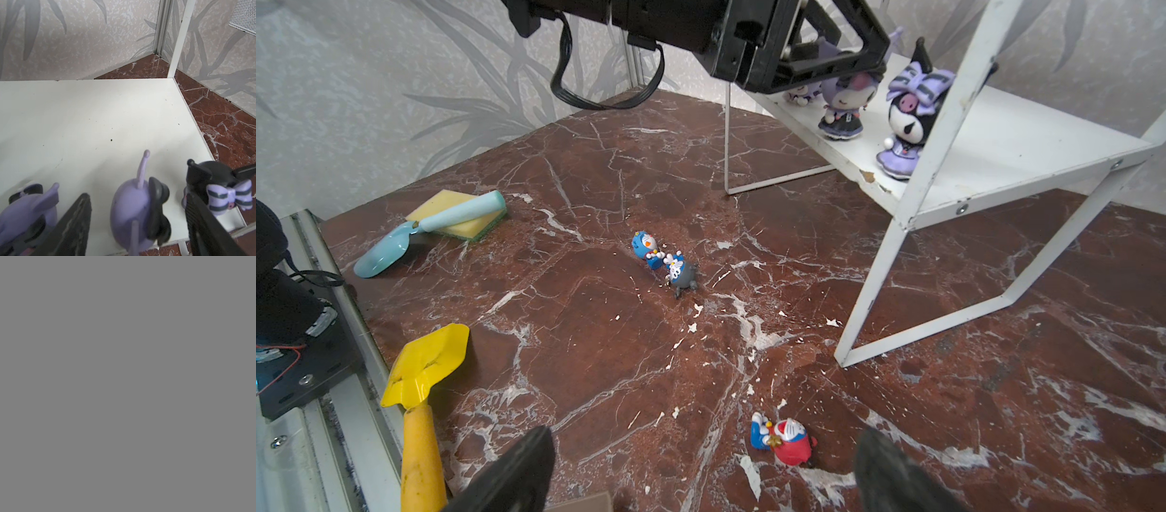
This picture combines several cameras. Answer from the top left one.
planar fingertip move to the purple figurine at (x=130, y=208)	Left: 0.4 centimeters, down: 0.1 centimeters
